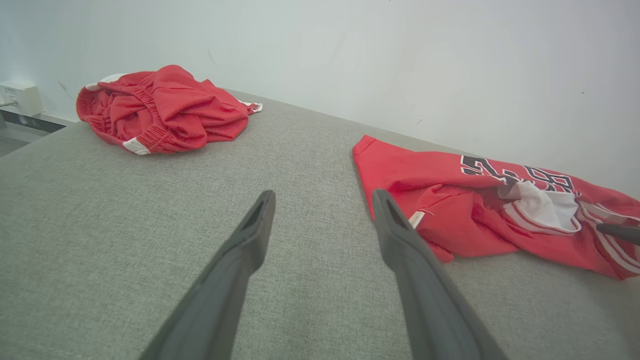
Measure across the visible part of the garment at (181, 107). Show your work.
Actual span ≈ 17.7 cm
Opposite edges: (88, 123), (235, 98)
Span in pixels = √((235 − 88)² + (123 − 98)²) = 149 px
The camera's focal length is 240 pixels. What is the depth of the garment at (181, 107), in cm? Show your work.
Depth = focal length × actual span ÷ span in pixels = 240 × 17.7 ÷ 149 = 28.5 cm
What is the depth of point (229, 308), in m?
0.064
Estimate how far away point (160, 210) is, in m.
0.209
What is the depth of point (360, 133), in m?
0.422
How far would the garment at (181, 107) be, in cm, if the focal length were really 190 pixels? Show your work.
Depth = focal length × actual span ÷ span in pixels = 190 × 17.7 ÷ 149 = 22.6 cm
